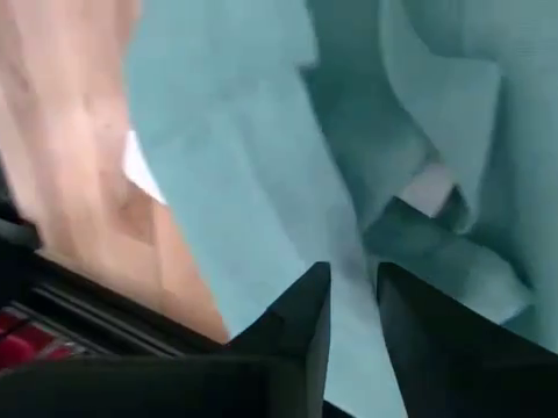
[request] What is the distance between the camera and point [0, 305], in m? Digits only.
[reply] 0.327
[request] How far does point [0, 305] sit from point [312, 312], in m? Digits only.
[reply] 0.350
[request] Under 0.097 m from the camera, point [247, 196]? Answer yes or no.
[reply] No.
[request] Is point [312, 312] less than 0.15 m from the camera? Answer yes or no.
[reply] Yes.
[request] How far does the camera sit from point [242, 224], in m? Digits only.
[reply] 0.158
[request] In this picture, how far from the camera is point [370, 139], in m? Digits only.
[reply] 0.125
